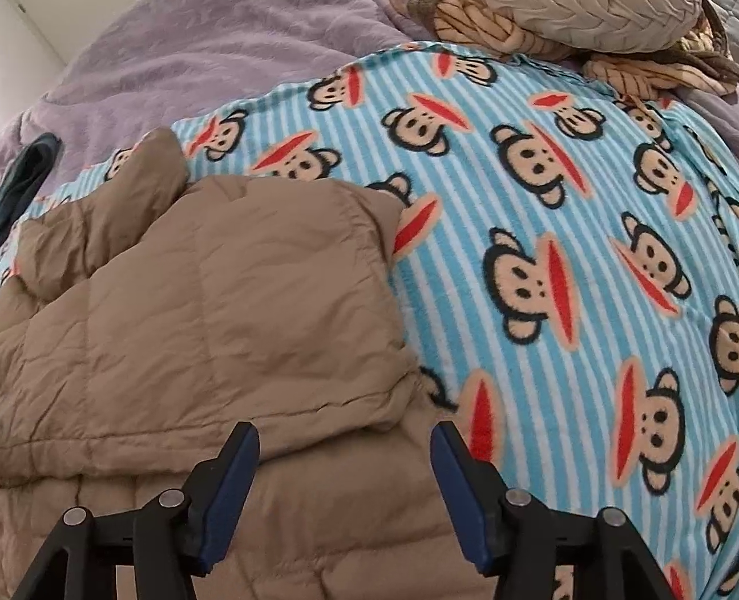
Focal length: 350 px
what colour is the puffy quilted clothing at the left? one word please tan
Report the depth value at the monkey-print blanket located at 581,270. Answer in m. 0.211 meters
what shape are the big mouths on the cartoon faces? long, narrow ovals
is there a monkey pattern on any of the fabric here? yes, the striped fabric has cartoon monkey faces on it.
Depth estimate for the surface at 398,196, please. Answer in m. 0.263 meters
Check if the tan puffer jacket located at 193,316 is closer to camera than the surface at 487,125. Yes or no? yes
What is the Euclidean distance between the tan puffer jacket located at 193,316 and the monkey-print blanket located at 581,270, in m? 0.248 meters
